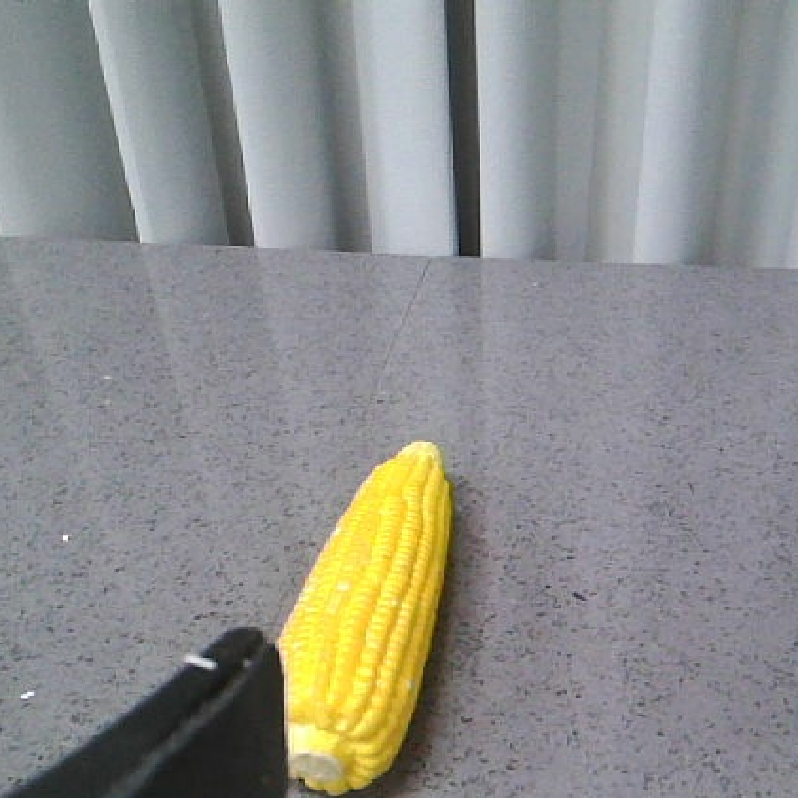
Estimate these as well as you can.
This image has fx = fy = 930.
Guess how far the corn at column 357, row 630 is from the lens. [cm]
31.4

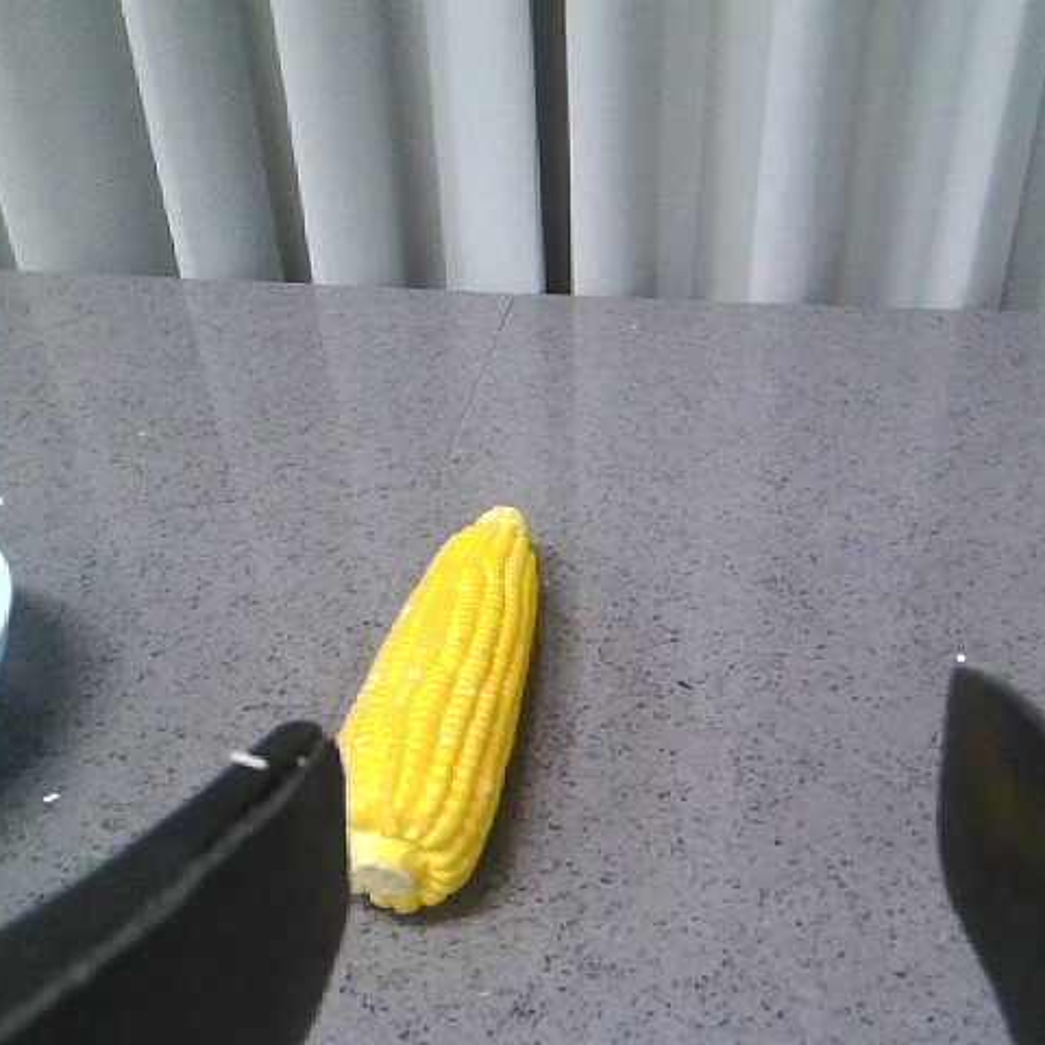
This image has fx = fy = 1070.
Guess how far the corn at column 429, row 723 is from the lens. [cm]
31.4

